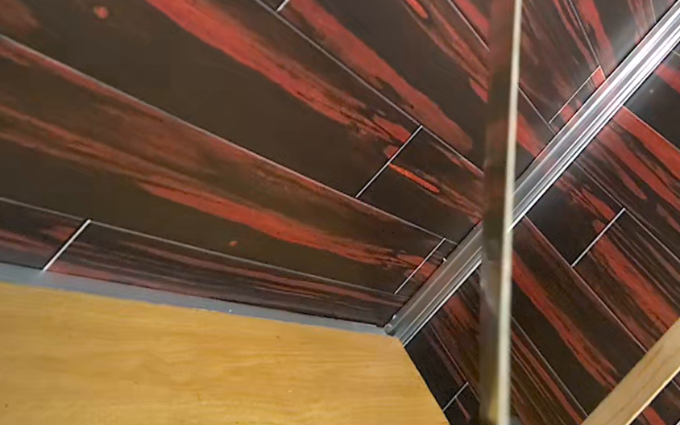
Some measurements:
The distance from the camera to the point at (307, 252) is 65.8cm.
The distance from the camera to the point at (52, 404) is 42.1cm.
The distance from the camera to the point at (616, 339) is 66.8cm.
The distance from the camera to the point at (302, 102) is 50.3cm.
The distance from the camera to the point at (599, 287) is 69.5cm.
